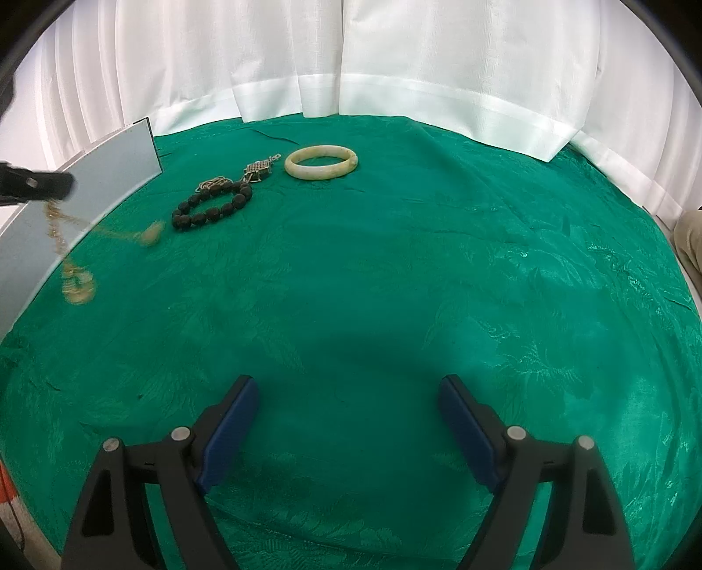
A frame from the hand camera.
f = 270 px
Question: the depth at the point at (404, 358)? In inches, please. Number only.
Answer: 4.6

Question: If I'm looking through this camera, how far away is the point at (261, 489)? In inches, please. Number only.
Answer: 3.0

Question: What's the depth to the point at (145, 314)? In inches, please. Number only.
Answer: 5.3

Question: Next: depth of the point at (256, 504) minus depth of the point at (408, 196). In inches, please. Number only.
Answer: -5.6

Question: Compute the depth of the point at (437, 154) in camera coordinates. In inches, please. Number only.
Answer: 10.8

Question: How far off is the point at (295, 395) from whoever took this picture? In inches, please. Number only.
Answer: 4.2

